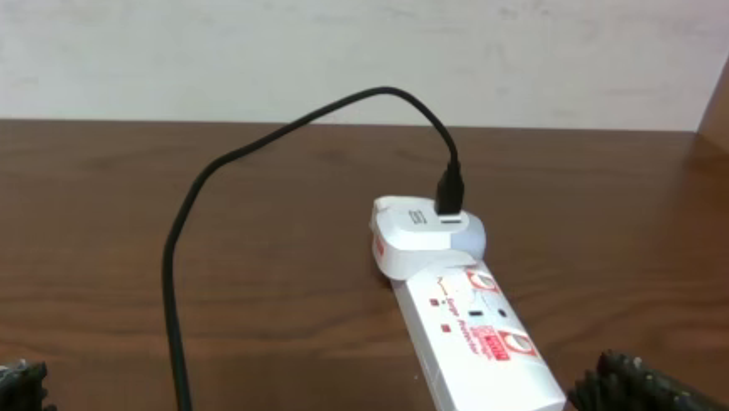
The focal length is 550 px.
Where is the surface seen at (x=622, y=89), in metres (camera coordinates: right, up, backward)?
(0.298, 0.134, -0.671)

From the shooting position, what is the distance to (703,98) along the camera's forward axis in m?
0.69

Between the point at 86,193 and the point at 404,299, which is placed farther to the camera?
the point at 86,193

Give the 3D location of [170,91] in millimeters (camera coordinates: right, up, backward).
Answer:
(-209, 122, -566)

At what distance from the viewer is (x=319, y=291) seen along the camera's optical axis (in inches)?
14.56

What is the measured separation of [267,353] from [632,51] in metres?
0.55

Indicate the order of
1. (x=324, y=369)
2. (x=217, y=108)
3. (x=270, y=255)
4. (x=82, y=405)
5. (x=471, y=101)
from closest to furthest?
(x=82, y=405)
(x=324, y=369)
(x=270, y=255)
(x=217, y=108)
(x=471, y=101)

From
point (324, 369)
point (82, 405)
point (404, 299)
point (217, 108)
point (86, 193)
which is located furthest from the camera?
point (217, 108)

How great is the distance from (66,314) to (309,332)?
15.4 cm

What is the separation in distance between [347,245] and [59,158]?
11.74 inches

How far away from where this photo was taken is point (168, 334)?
1.043ft

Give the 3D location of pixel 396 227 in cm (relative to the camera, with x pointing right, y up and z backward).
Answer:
(2.1, -1.5, -37.5)

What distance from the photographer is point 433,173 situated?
53.8cm

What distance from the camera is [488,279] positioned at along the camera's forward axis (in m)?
0.36

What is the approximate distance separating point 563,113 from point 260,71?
0.36 metres

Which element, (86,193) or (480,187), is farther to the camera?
(480,187)

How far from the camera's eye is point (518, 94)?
65.0 centimetres

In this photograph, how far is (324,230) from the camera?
433 millimetres

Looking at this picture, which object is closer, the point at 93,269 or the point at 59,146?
the point at 93,269

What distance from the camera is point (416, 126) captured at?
0.64 m

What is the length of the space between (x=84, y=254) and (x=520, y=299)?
0.31 m

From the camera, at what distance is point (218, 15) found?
1.765 feet

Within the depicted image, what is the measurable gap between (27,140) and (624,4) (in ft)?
2.11
